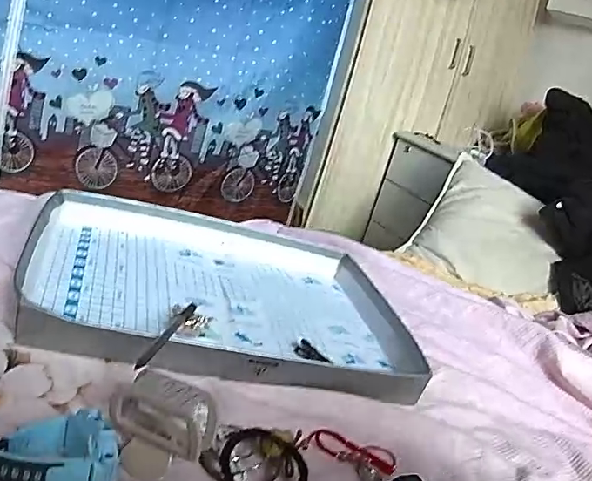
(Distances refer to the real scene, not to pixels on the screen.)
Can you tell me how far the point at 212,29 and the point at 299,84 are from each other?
0.27 meters

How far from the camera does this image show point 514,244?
1.03m

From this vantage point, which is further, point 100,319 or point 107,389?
point 100,319

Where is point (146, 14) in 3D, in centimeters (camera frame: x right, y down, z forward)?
(-28.1, -48.2, 102.2)

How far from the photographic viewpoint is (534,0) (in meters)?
1.61

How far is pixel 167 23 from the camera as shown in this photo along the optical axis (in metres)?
1.05

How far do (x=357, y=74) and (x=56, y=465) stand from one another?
4.418 ft

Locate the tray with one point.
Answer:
[371,376]

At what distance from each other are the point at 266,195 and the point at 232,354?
1033 millimetres

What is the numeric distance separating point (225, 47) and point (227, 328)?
845mm

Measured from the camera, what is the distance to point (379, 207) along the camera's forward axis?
1.57 meters

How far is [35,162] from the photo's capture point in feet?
3.40

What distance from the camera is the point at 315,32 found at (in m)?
1.25

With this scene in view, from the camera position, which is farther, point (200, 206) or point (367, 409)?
point (200, 206)

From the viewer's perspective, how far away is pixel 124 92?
1.06 m

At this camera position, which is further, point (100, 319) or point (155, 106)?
point (155, 106)

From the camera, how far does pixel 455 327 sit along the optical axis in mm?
623

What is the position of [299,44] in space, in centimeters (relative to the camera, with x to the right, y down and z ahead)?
(3.0, -46.7, 123.1)
